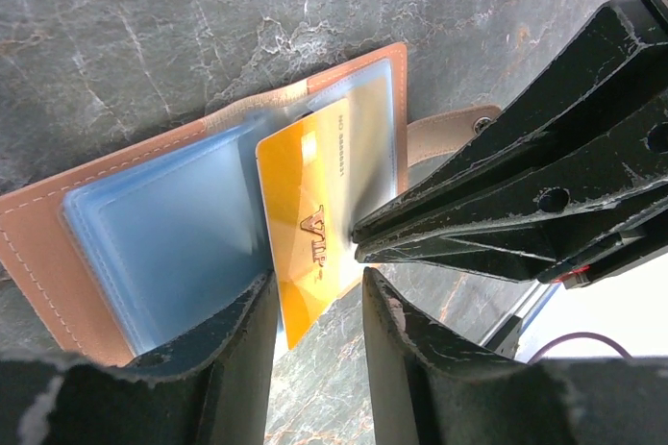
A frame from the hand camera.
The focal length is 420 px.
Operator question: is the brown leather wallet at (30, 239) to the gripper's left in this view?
Yes.
